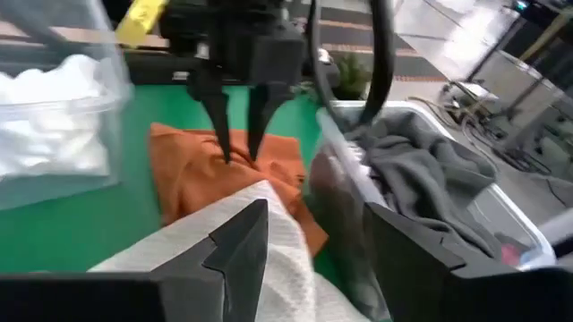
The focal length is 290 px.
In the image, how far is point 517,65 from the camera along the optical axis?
269.3 centimetres

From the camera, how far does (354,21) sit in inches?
140.01

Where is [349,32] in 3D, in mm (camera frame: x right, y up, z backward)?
(659, 1453, -3254)

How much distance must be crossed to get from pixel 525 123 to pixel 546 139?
0.858ft

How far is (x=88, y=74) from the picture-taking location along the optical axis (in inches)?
14.56

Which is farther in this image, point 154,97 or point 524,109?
point 524,109

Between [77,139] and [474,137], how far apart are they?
9.281ft

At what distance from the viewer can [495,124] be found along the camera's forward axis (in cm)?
273.8

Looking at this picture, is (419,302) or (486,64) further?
(486,64)

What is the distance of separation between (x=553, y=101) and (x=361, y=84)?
2.661 meters

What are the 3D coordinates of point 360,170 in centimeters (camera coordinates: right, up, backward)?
(7.0, -1.0, -29.4)

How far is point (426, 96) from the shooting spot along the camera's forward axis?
272.8 cm

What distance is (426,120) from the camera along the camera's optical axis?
15.68 inches

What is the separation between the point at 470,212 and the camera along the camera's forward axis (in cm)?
33.5

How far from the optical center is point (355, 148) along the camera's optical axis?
397 mm

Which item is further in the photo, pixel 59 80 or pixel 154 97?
pixel 154 97

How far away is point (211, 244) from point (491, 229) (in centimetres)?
36.8
